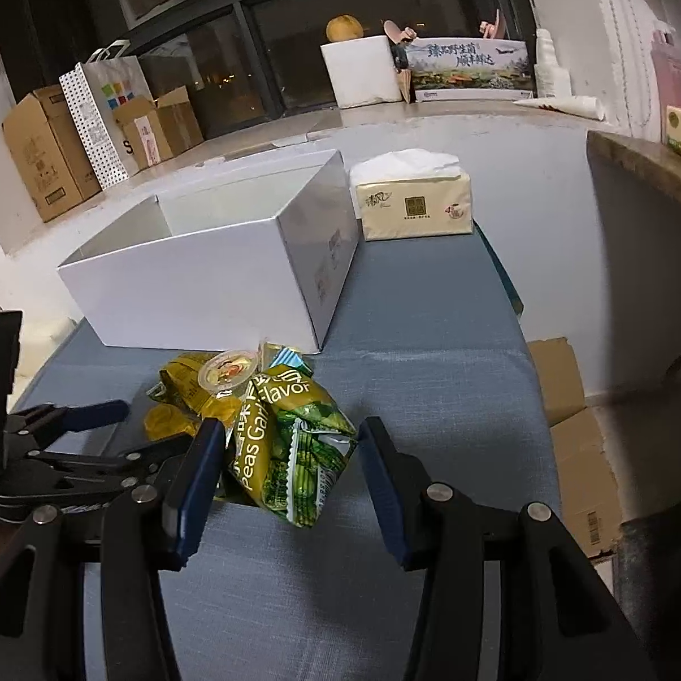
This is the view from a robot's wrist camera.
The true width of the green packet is 1.5 inches.
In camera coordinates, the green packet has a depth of 4.1 inches.
